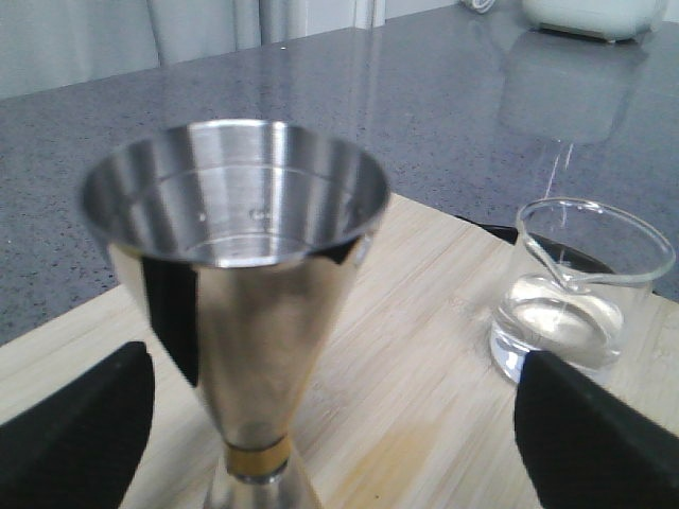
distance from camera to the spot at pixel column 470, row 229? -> Roughly 29.9 centimeters.
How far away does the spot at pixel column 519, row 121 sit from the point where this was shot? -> Roughly 50.8 centimeters.
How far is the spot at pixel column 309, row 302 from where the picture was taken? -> Roughly 7.4 centimeters.
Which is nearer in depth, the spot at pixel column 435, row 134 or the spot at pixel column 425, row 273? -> The spot at pixel column 425, row 273.
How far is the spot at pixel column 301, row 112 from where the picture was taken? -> Roughly 49.4 centimeters.
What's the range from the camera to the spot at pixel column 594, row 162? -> Roughly 43.6 centimeters.
